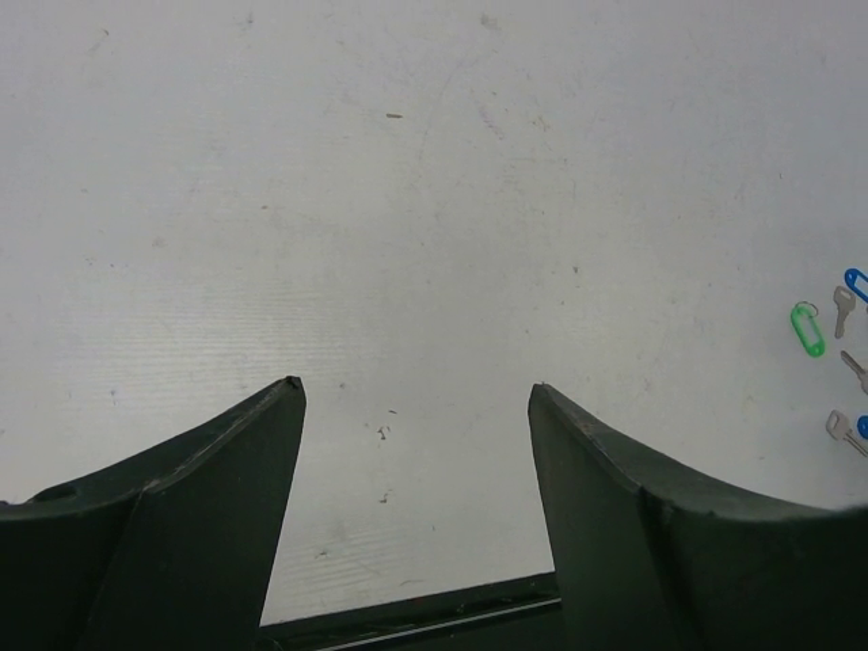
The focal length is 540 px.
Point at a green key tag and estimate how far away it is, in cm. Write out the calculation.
Pixel: (803, 319)
Endpoints: (797, 304), (817, 357)
Size in the image = √((817 - 797)² + (357 - 304)²) = 57 px
Actual size ≈ 5.1 cm
Distance from the camera = focal length × actual size / size in the image = 540 × 5.1 / 57 = 48.3 cm
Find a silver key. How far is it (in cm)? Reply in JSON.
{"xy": [845, 299], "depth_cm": 50.1}
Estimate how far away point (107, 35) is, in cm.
35.9
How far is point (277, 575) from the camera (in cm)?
32.8
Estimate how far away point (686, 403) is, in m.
0.432
